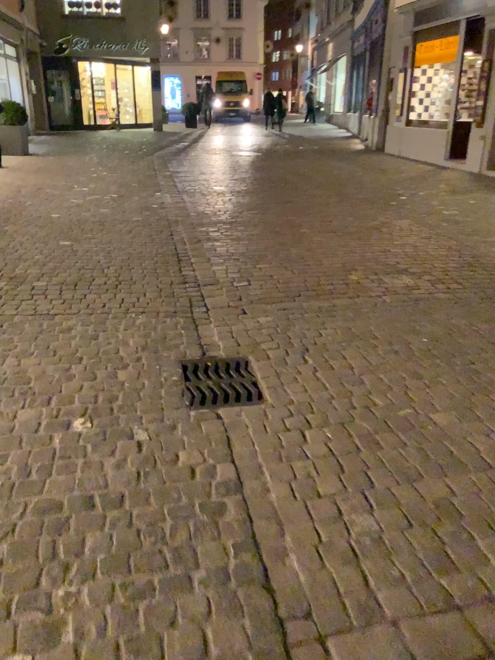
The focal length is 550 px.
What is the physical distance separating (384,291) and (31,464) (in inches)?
107

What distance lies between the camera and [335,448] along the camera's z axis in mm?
2170

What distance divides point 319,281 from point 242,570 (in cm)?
280

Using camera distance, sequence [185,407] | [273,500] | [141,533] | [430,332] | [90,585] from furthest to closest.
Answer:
[430,332], [185,407], [273,500], [141,533], [90,585]

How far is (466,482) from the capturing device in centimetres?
196

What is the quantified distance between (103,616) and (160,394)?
1191mm

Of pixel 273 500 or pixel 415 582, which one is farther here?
pixel 273 500

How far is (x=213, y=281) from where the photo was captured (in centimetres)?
412

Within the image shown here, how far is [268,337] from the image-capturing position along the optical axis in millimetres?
3197

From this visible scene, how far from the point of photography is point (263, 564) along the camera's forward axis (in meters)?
1.63

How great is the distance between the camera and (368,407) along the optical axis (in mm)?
2457

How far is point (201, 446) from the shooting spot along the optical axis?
2.18 m

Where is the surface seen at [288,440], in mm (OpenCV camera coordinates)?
(172, 480, 2225)

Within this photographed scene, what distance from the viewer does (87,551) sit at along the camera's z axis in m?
1.63

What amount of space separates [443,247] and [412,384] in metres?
2.70

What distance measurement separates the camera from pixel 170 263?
450cm

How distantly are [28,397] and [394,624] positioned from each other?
1767 millimetres

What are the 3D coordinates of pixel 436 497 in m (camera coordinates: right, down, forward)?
(0.65, 0.60, 1.89)

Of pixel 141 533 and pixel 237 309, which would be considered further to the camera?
pixel 237 309

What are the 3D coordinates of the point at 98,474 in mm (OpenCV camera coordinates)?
(-535, 547, 1972)

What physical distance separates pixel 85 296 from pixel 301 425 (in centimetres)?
202

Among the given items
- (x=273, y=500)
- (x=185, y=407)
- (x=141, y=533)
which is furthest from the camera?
(x=185, y=407)
